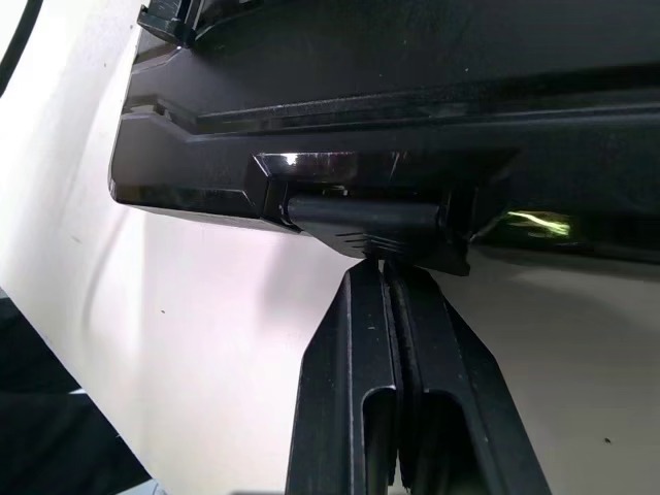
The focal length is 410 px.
Is the spot at pixel (160,338) set back farther from the camera than the latch at (362,222)?
(A) No
(B) Yes
Answer:
B
Is the spot at pixel (88,362) set back farther from the camera than the spot at pixel (423,17)?
(A) Yes
(B) No
Answer:
A
Is the spot at pixel (204,312) set back farther from the camera than the spot at pixel (125,310)?
(A) Yes
(B) No
Answer:
B
Is the spot at pixel (358,58) set back farther from the camera than the spot at pixel (185,459)?
(A) Yes
(B) No
Answer:
B
Based on this photo, what's the distance between the latch at (362,222) and the spot at pixel (204,312)?
(A) 0.323 m
(B) 0.094 m
(C) 0.599 m
(D) 0.175 m
Answer:
B
How distant is the spot at pixel (358,58) from the spot at pixel (423,17)?
(A) 0.013 m
(B) 0.026 m
Answer:
A
